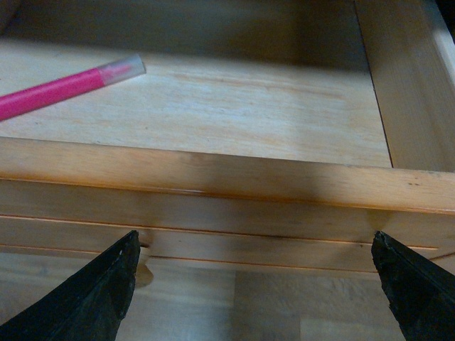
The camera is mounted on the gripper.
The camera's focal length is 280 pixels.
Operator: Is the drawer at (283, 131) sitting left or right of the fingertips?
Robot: Right, I think.
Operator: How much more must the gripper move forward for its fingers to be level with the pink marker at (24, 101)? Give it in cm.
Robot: Looks like 12.7 cm.
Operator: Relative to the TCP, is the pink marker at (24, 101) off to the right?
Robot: no
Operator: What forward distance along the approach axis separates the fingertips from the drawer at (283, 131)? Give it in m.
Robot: 0.128 m more.
